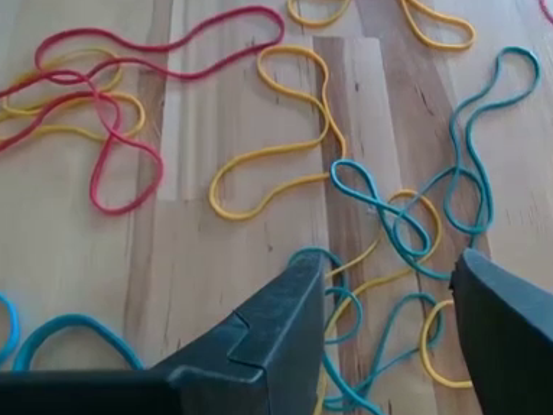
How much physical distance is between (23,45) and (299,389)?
289 millimetres

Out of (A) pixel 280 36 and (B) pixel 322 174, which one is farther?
(A) pixel 280 36

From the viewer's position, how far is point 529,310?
0.228ft

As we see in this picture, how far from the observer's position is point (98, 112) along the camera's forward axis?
0.892 feet

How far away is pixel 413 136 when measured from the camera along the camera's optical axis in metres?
0.27

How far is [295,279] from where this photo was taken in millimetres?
87

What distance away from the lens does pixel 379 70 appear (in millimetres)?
288

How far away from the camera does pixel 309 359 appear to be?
0.08 meters

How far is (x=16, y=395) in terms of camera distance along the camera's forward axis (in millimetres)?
37

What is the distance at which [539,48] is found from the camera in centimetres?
29.7

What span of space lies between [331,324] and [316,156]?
93 mm

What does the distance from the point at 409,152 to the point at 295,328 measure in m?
0.21

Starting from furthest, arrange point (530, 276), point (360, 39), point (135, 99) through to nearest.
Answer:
1. point (360, 39)
2. point (135, 99)
3. point (530, 276)

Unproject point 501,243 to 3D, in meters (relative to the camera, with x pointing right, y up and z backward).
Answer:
(0.123, -0.020, -0.242)

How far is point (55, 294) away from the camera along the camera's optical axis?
0.23 meters

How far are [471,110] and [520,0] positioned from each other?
0.377 feet

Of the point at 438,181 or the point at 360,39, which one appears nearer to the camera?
the point at 438,181

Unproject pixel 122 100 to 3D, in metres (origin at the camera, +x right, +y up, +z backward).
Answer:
(-0.085, 0.060, -0.277)

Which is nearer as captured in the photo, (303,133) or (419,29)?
(303,133)

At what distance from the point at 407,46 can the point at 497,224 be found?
0.13 meters

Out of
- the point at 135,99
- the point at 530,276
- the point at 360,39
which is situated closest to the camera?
the point at 530,276

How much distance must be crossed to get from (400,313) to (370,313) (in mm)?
15

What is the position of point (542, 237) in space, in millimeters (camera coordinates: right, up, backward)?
(148, -17, -243)
